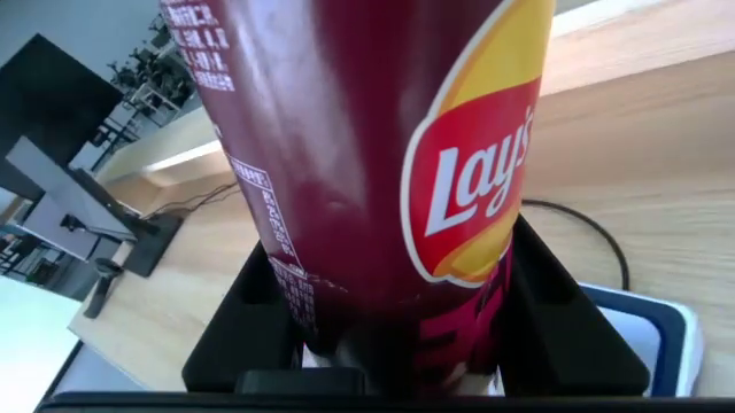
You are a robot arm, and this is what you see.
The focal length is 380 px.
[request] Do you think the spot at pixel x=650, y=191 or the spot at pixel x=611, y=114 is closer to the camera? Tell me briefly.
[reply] the spot at pixel x=650, y=191
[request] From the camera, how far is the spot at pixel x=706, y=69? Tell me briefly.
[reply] About 364 millimeters from the camera.
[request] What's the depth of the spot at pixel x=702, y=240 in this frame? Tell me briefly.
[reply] It's roughly 295 millimeters from the lens.
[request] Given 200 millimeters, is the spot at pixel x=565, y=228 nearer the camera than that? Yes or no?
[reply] no
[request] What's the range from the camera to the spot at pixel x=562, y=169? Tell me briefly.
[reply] About 402 millimeters.
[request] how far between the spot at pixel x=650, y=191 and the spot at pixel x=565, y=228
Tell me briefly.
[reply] Best guess: 80 millimeters.
